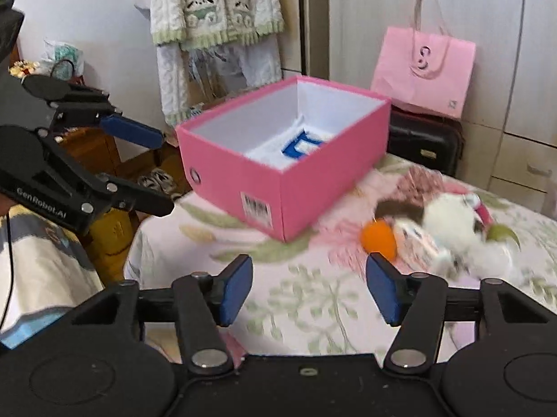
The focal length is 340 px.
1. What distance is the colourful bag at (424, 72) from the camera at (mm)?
Maybe 976 mm.
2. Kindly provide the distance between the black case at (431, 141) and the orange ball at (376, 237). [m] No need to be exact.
That's roughly 0.69 m.
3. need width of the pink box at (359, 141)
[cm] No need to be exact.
Around 33 cm, I'd say.
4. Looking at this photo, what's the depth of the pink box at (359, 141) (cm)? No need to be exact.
That's 48 cm.
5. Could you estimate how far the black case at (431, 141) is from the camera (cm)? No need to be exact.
Close to 98 cm.
